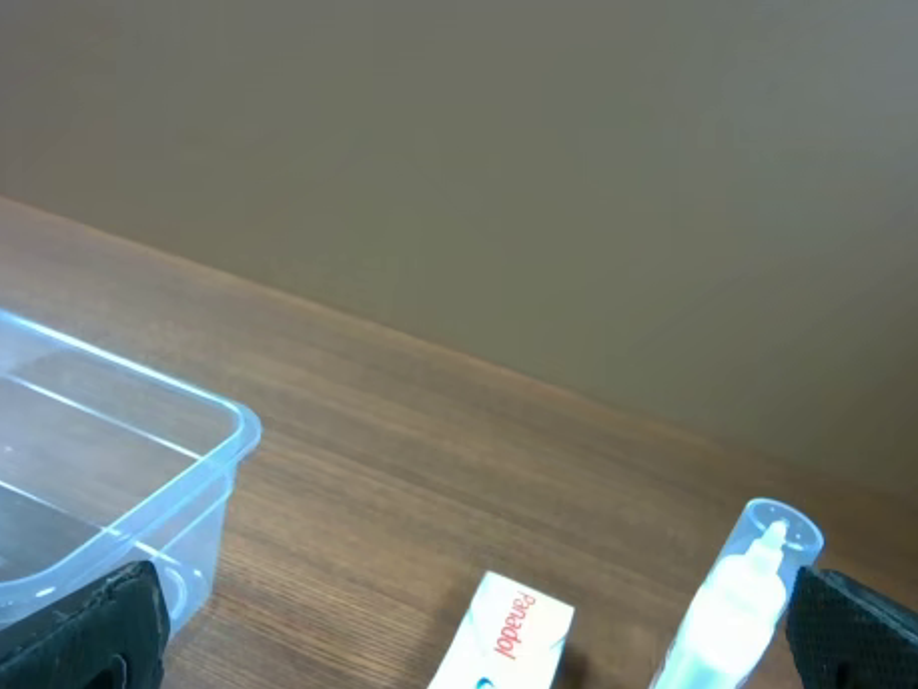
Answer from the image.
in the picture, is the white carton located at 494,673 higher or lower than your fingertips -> Lower.
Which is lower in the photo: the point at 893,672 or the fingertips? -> The point at 893,672.
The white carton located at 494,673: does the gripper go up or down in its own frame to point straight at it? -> Down.
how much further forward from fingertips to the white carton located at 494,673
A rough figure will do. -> About 13 cm.
